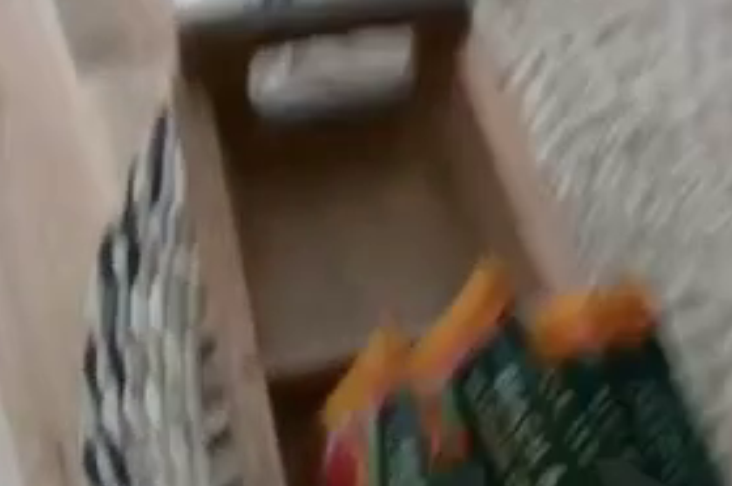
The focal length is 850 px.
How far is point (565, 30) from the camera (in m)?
0.281
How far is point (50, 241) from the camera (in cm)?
24.0
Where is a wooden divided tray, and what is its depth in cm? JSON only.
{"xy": [367, 184], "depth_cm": 23.7}
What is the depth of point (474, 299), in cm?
16.3
